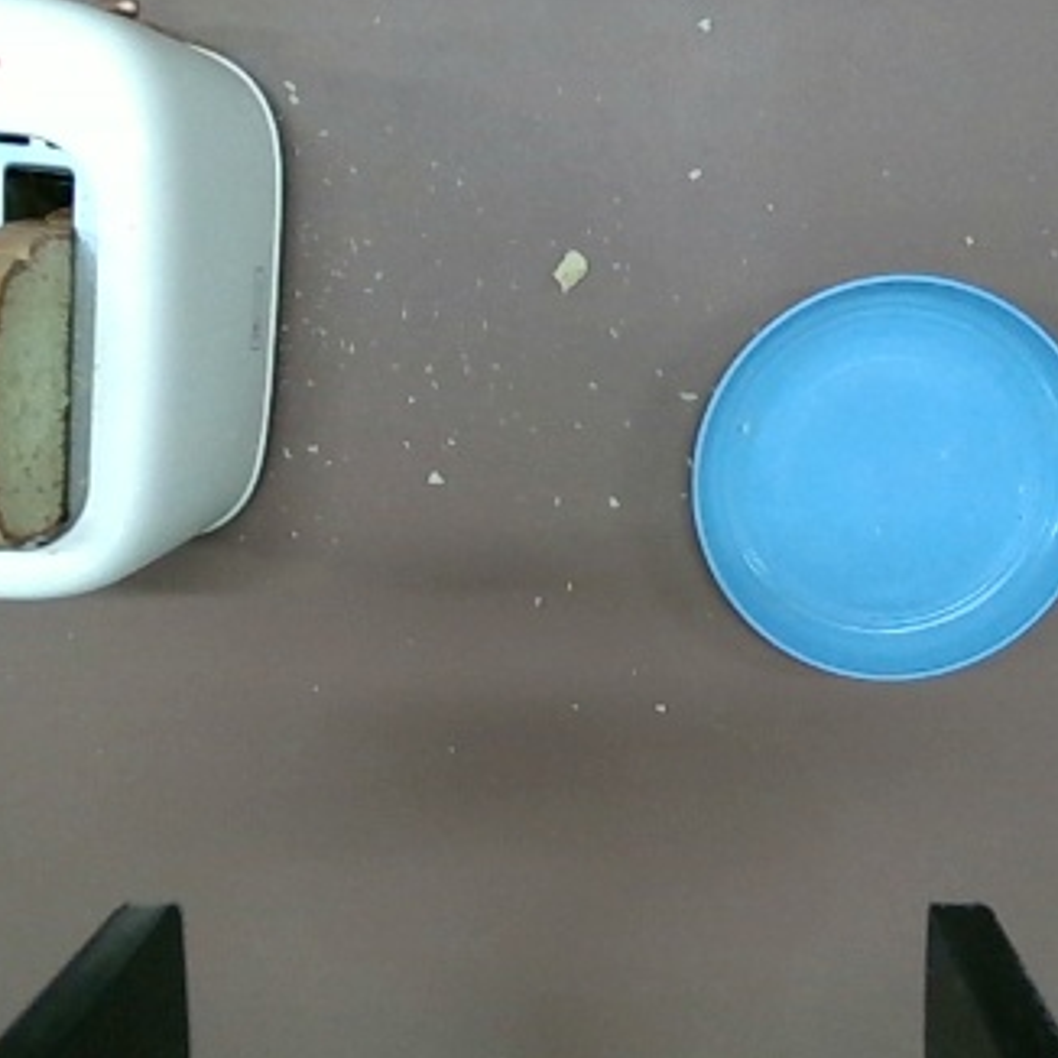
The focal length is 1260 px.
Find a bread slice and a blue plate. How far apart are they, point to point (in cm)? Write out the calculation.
Bread slice: pixel (4, 296), depth ≈ 39.0 cm
Blue plate: pixel (900, 439), depth ≈ 62.2 cm
Gap across the image ≈ 32.9 cm
Depth gap = 62.2 − 39.0 = 23.2 cm
Distance = √(gap across the image² + depth gap²) = √(32.9² + 23.2²) = 40.3 cm
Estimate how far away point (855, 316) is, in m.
0.608
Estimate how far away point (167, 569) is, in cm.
63.0
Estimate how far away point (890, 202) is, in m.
0.609
